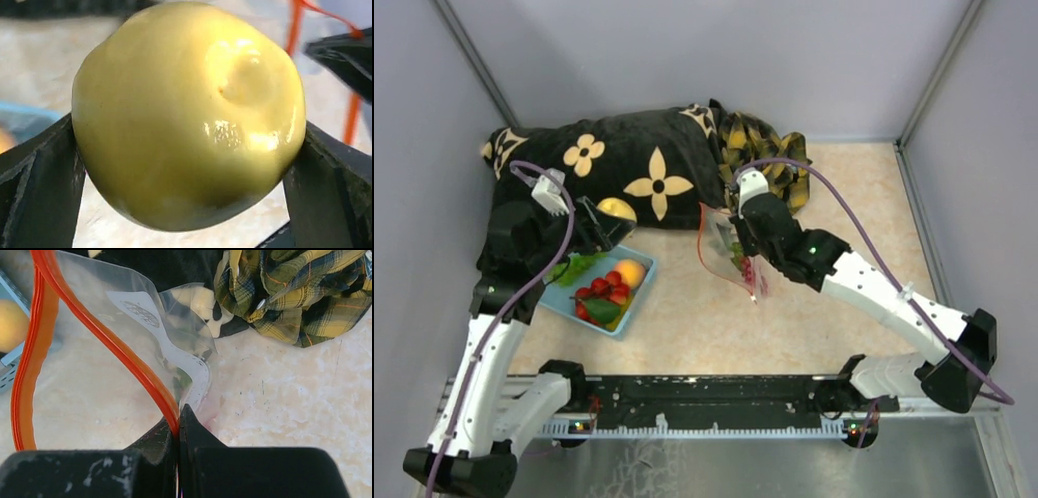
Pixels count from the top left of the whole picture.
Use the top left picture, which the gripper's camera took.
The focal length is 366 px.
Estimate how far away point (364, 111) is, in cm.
87.0
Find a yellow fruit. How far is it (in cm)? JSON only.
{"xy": [188, 117], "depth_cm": 9.4}
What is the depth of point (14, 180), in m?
0.080
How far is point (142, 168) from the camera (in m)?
0.098
